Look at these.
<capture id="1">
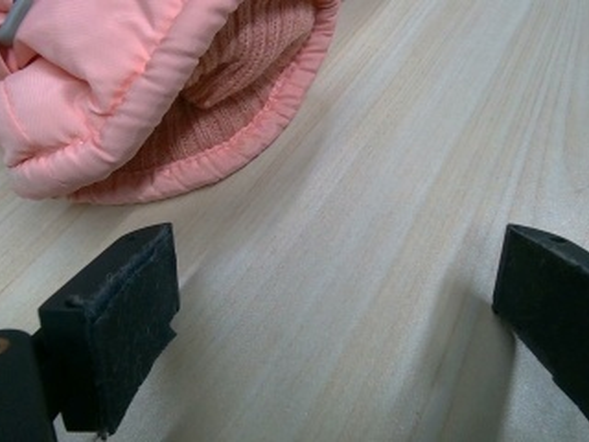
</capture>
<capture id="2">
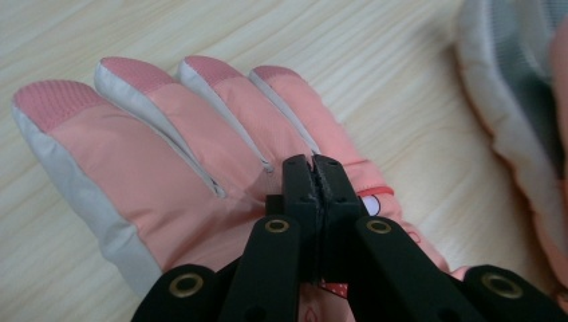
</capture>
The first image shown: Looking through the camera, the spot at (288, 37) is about 4 inches away.
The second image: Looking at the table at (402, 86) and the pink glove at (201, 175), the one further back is the table.
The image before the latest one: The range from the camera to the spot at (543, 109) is 5 inches.
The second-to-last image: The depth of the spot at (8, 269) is 4 inches.
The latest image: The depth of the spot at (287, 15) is 6 inches.
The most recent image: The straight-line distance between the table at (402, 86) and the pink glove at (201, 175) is 5 inches.
